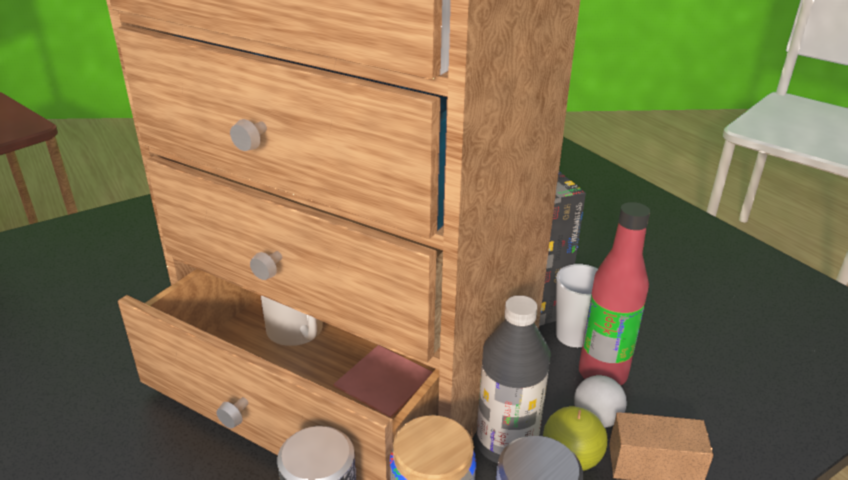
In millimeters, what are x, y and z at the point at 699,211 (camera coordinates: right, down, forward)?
(468, -48, 1206)

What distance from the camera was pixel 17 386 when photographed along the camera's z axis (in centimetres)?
84.5

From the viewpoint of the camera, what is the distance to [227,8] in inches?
23.02

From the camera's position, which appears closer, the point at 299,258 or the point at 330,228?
the point at 330,228

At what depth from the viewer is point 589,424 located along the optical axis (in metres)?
0.727

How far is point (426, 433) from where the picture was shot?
61.7 centimetres

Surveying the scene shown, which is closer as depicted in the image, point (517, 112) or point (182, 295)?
point (517, 112)

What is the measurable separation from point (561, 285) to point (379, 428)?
13.45 inches

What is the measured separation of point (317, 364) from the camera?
33.78 inches

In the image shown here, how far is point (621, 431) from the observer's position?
2.396 ft

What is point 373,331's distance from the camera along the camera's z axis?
0.683m

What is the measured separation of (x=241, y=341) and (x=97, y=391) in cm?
17.3

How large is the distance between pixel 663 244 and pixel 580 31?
2.148m

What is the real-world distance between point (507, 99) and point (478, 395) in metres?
0.331

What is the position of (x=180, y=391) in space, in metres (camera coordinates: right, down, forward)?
(-0.271, 0.169, 0.791)

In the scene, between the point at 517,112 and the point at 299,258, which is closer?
the point at 517,112

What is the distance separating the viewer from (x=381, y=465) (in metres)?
0.652

